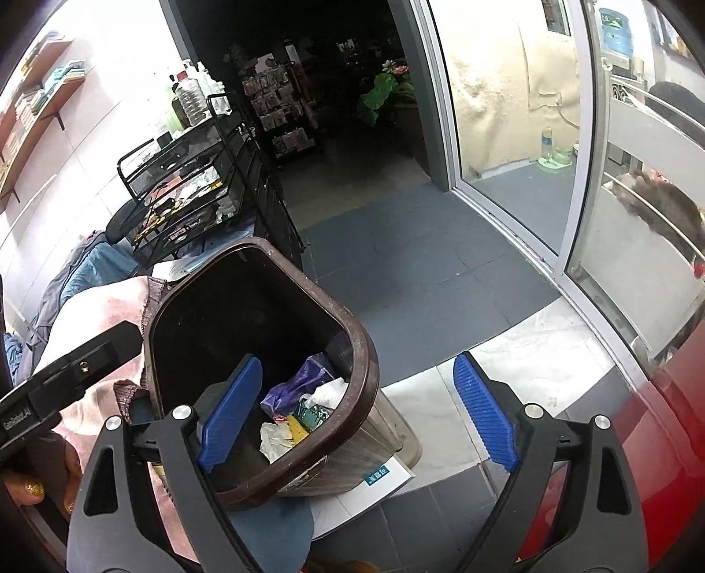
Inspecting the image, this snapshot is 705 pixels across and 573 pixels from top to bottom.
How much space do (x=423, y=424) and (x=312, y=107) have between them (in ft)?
11.508

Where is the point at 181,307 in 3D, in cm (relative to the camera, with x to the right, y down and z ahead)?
(-24.8, 3.2, 32.2)

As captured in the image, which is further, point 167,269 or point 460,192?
point 460,192

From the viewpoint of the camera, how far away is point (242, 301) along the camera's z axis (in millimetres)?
381

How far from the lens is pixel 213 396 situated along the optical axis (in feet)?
0.257

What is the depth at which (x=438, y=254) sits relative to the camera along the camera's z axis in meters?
1.128

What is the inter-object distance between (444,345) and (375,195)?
3.796 feet

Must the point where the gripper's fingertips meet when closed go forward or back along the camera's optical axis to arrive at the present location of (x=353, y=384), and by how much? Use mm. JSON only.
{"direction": "forward", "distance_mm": 37}

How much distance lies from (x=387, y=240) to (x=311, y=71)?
9.851 feet

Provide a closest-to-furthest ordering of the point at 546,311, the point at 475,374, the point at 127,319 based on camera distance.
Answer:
the point at 475,374 → the point at 127,319 → the point at 546,311

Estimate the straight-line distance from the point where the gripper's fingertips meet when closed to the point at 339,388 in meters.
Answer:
0.301

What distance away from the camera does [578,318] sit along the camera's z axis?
72.2 cm

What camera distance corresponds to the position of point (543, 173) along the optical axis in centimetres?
127.6

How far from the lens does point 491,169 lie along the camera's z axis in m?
1.346

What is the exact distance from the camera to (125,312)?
0.299 m

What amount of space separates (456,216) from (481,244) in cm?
25.3

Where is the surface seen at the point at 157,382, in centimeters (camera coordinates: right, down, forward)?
(-21.3, 10.4, 21.5)

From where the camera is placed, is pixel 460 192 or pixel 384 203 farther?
pixel 384 203

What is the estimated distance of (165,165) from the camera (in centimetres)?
55.8

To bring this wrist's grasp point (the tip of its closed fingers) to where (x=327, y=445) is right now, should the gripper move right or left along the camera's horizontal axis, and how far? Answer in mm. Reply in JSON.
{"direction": "left", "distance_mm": 20}

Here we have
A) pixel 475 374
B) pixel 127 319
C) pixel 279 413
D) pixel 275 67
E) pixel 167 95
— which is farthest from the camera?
pixel 275 67

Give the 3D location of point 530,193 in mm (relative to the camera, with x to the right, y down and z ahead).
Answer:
(921, -487, 1172)

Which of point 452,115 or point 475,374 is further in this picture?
point 452,115

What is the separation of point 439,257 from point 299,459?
1076 mm

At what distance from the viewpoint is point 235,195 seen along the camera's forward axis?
1.901 feet

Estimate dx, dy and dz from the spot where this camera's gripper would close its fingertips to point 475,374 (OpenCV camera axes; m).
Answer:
(0.044, -0.002, -0.037)

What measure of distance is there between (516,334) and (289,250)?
0.866m
